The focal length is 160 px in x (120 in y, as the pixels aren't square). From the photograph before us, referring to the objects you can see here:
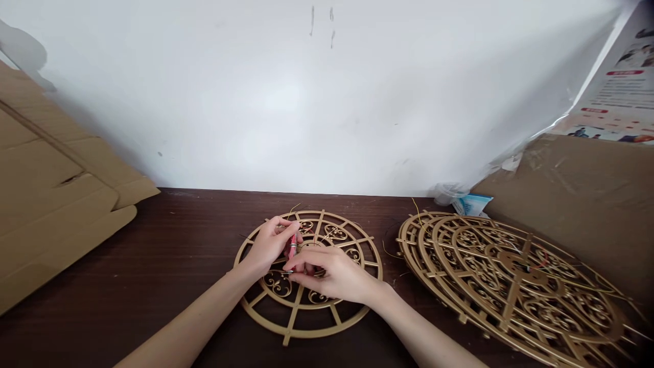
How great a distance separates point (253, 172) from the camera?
420mm

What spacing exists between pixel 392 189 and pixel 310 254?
38.4cm

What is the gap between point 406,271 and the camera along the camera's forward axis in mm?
308

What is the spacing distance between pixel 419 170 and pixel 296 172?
0.332m

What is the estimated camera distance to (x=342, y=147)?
14.48 inches

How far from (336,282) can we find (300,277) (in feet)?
0.174

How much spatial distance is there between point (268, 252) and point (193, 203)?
0.312 metres

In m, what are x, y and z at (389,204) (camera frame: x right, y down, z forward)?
(0.205, 0.076, 0.482)

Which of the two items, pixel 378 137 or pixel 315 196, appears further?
pixel 315 196

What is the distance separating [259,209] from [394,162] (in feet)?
1.234

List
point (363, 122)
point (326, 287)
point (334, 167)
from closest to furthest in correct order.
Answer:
point (326, 287) → point (363, 122) → point (334, 167)

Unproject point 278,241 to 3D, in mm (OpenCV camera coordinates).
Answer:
(-67, 116, 254)

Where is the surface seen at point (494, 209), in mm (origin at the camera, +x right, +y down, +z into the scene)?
(490, 91, 458)

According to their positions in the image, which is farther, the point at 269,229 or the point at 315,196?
the point at 315,196

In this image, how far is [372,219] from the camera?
1.373 feet

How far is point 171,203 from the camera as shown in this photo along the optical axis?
40.7 centimetres

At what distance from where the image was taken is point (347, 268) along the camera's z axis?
0.207 m

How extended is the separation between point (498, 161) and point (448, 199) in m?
0.175

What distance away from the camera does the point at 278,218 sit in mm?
310

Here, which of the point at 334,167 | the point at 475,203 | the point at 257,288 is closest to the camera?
the point at 257,288

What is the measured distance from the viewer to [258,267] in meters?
0.224

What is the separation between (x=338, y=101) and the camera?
0.311 metres

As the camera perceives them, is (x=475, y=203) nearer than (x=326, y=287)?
No
